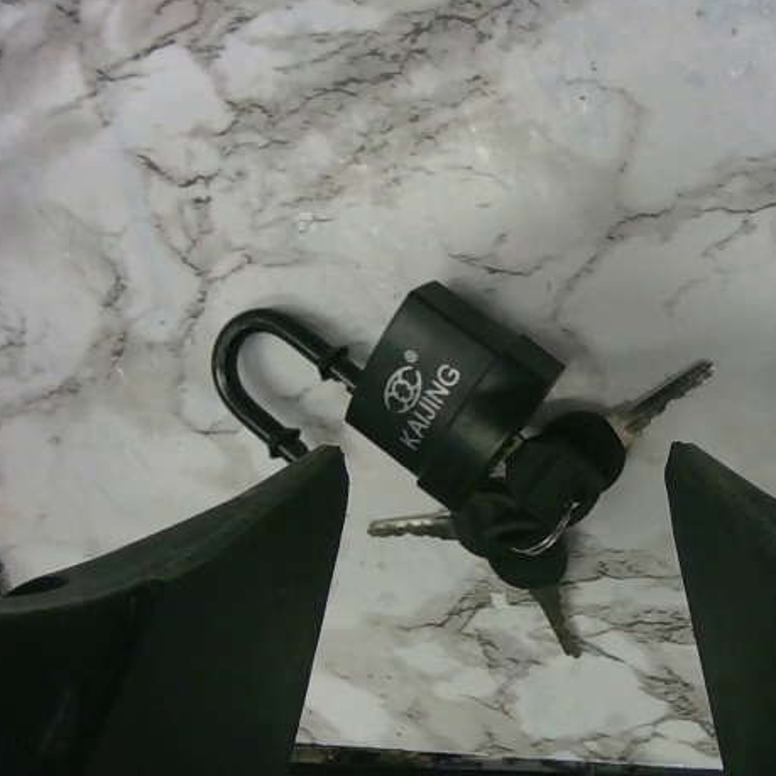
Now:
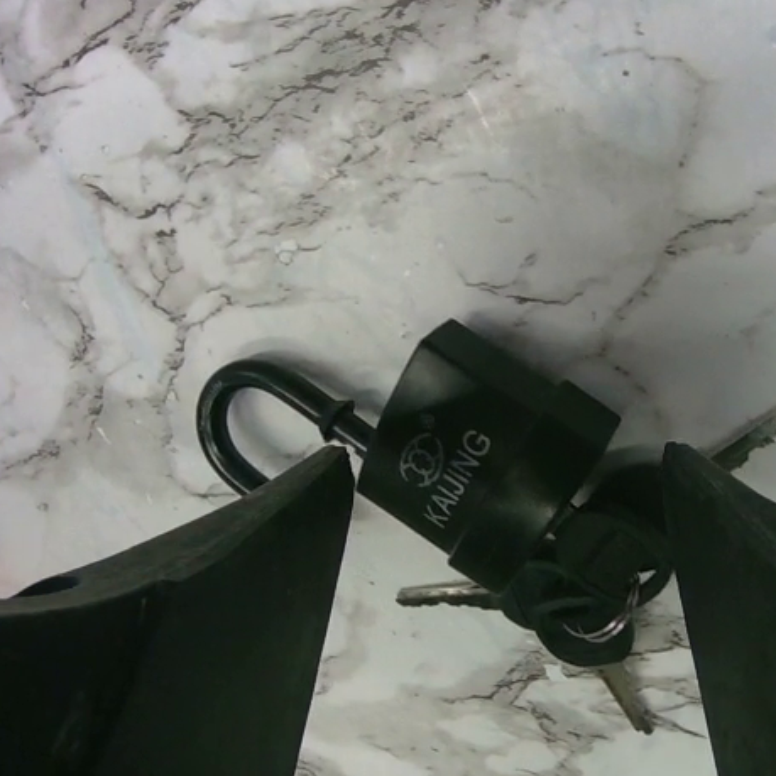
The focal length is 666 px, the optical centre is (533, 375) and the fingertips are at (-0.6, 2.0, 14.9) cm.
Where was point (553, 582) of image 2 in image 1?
[503, 511]
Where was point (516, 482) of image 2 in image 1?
[477, 411]
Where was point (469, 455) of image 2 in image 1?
[441, 385]
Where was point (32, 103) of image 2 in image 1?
[102, 86]
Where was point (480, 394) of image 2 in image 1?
[455, 336]
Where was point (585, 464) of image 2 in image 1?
[534, 397]
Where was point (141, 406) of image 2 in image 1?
[159, 349]
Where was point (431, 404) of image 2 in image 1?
[414, 343]
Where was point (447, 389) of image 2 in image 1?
[428, 331]
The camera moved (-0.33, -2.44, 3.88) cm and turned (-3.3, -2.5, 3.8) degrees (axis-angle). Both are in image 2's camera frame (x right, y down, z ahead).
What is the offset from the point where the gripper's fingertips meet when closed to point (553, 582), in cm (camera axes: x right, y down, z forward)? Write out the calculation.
In image 1: (503, 511)
Lens distortion: small
With the camera's turn undone = (503, 511) rotated by (3.3, 2.5, -3.8) degrees = (540, 472)
Disparity in y = 472 - 582 = -110 px
Pixels from centre = 472 - 375 = 97 px
Depth = (focal length · move down - pixels from centre · move ahead) / disparity = (666 · (-2.44) - 97 · 3.88) / (-110) = (-1625.04 - 376.36) / (-110) = -2001.4 / (-110) = 18.2 cm
Right of the camera = (x - centre x) · depth / focal length = (553 - 533) · 18.2 / 666 = 0.5 cm
Down from the camera = (y - centre y) · depth / focal length = (582 - 375) · 18.2 / 666 = 5.7 cm
From the fingertips = (right, down, depth) - fingertips = (0.5, 5.7, 18.2) - (-0.6, 2.0, 14.9) = (1.1, 3.7, 3.3) cm
Would the fingertips close on that exact spot? no
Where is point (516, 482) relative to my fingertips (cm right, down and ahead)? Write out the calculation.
In image 1: (477, 411)
Lens distortion: small
With the camera's turn undone = (477, 411) rotated by (3.3, 2.5, -3.8) degrees = (507, 375)
Disparity in y = 375 - 482 = -107 px
Pixels from centre = 375 - 375 = 0 px
Depth = (focal length · move down - pixels from centre · move ahead) / disparity = (666 · (-2.44) - 0 · 3.88) / (-107) = (-1625.04 - 0) / (-107) = -1625.04 / (-107) = 15.2 cm
Right of the camera = (x - centre x) · depth / focal length = (516 - 533) · 15.2 / 666 = -0.4 cm
Down from the camera = (y - centre y) · depth / focal length = (482 - 375) · 15.2 / 666 = 2.4 cm
From the fingertips = (right, down, depth) - fingertips = (-0.4, 2.4, 15.2) - (-0.6, 2.0, 14.9) = (0.2, 0.4, 0.3) cm
Would the fingertips close on that exact spot? yes
